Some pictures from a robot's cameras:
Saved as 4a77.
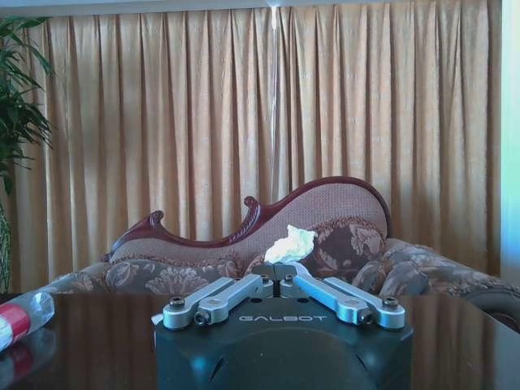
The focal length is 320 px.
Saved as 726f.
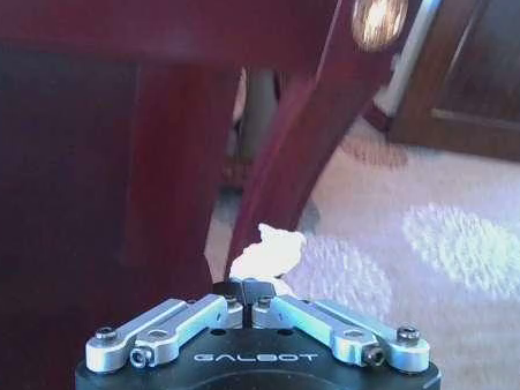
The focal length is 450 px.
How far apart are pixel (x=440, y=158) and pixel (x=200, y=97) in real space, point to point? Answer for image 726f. 1.4 m
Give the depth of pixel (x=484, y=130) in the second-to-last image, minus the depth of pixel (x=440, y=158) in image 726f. 0.3 m
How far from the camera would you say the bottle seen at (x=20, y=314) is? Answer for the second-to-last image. 0.5 m
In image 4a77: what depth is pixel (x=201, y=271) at 1.6 m
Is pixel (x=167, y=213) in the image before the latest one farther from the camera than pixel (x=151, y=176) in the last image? yes
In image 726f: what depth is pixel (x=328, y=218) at 1.4 m
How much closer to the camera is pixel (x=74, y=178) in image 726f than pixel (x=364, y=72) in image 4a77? 1.5 m
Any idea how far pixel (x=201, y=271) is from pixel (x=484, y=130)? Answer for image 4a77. 2.2 m
